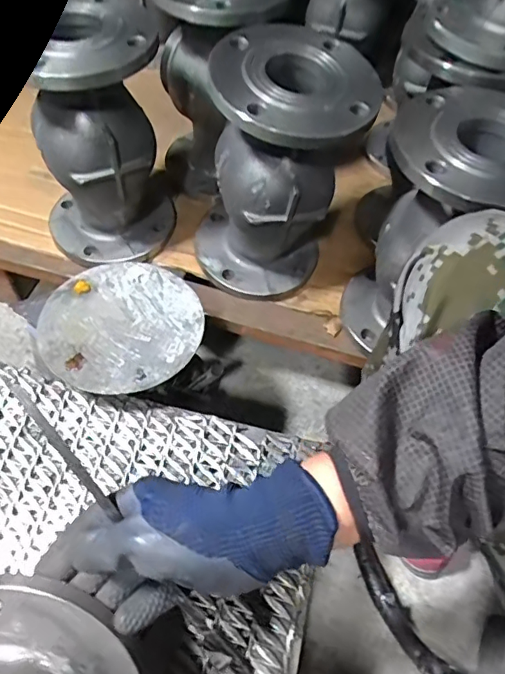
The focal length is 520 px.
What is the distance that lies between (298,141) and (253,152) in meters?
0.085

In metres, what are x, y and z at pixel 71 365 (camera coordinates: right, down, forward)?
(-0.179, 0.029, 0.509)

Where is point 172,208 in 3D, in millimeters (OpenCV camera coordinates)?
(-119, -192, 770)

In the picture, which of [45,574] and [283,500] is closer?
[283,500]

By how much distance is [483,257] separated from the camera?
1.078 feet

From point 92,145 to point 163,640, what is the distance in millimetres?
488

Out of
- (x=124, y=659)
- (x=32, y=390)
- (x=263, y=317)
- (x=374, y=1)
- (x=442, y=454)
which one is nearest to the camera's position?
(x=442, y=454)

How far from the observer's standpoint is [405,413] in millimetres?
282

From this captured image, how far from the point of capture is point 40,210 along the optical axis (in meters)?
0.735

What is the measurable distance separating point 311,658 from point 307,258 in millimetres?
508

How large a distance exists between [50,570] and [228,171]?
428 mm

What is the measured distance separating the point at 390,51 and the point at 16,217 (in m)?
0.636

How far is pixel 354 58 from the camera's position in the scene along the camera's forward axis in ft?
1.662

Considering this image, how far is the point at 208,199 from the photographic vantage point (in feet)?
2.548

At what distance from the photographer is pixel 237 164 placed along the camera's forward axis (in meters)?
0.563

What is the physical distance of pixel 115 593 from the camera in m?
0.346

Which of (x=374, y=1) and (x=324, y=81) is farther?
(x=374, y=1)

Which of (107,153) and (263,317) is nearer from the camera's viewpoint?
(107,153)

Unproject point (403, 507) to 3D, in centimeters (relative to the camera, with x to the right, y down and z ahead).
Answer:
(8.0, 9.0, 27.3)

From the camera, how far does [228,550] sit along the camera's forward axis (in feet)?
0.916

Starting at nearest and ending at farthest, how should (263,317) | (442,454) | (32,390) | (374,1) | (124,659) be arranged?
(442,454)
(124,659)
(32,390)
(263,317)
(374,1)

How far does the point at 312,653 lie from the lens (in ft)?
1.983

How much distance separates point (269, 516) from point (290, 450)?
23.6cm
